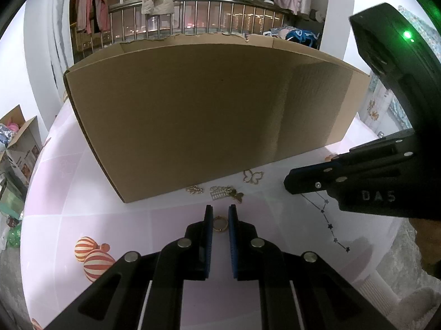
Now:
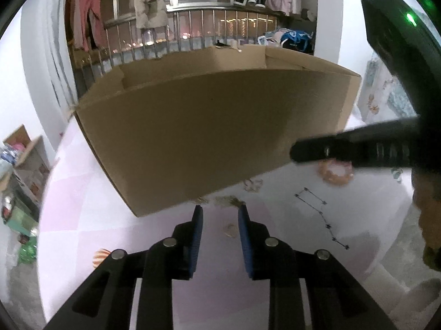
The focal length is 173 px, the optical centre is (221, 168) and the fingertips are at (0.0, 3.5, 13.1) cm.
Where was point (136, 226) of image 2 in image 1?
[123, 213]
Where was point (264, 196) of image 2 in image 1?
[265, 189]
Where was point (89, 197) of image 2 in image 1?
[76, 180]
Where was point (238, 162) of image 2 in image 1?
[242, 150]
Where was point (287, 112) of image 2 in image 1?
[294, 103]
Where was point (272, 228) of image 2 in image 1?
[270, 225]
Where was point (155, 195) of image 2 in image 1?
[147, 180]
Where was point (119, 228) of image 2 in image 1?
[104, 215]
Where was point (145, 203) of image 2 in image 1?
[134, 188]
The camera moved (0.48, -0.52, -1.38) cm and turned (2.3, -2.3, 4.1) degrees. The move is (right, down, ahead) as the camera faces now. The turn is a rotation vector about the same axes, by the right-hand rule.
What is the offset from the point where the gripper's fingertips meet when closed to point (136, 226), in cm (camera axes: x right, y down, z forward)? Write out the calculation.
Match in image 1: (123, 213)
Lens distortion: too large to triangulate
Depth by eye ~ 13.7 cm
Right of the camera ~ -7.7 cm
Down from the camera ~ 5.2 cm
Offset = (right, down, depth) - fingertips = (-7.7, 5.2, 13.7) - (0.0, 3.5, 13.1) = (-7.7, 1.7, 0.6) cm
Would closing now pinch that exact spot? no
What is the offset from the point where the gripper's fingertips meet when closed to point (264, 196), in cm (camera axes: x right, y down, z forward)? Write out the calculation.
Match in image 1: (265, 189)
Lens distortion: small
With the camera's turn undone = (265, 189) rotated by (-2.3, 2.3, -4.1) degrees = (274, 193)
Disparity in x = 274 - 264 = 10 px
Pixels from centre = 274 - 221 = 53 px
Depth = (focal length * move right - pixels from centre * move ahead) / disparity = (173 * 0.48 - 53 * (-1.38)) / 10 = (83.04 - (-73.14)) / 10 = 156.18 / 10 = 15.6 cm
Right of the camera = (x - centre x) * depth / focal length = (264 - 221) * 15.6 / 173 = 3.9 cm
Down from the camera = (y - centre y) * depth / focal length = (196 - 168) * 15.6 / 173 = 2.5 cm
Offset = (right, down, depth) - fingertips = (3.9, 2.5, 15.6) - (0.0, 3.5, 13.1) = (3.9, -1.0, 2.5) cm
Would closing now pinch that exact spot? no
